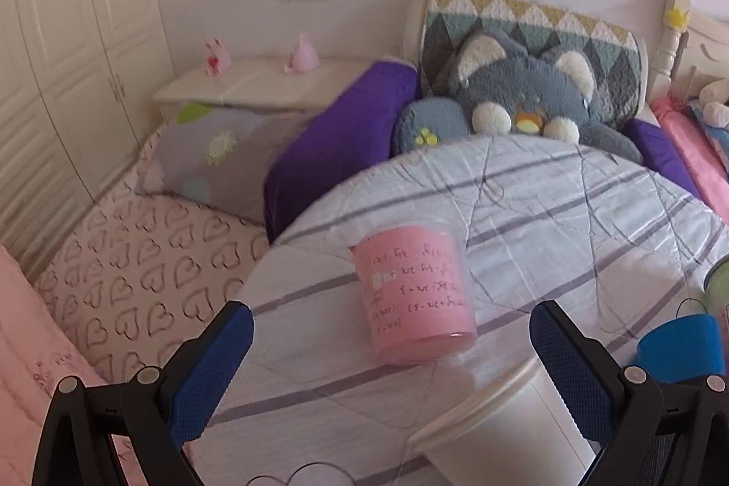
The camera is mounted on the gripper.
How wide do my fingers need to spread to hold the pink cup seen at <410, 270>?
6 cm
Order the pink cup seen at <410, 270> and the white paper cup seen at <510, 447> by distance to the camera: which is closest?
the white paper cup
